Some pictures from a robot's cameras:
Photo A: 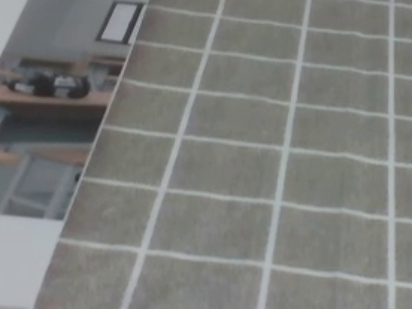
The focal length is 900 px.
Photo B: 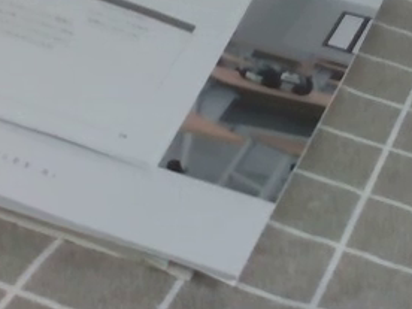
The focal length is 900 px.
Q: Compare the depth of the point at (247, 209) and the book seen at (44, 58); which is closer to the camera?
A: The point at (247, 209).
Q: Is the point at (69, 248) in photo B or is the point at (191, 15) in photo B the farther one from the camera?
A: The point at (191, 15) in photo B.
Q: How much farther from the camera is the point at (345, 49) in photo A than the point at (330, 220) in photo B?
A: 0.113 m.
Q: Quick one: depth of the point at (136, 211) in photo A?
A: 0.368 m.
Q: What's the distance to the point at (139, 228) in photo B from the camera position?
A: 0.335 m.
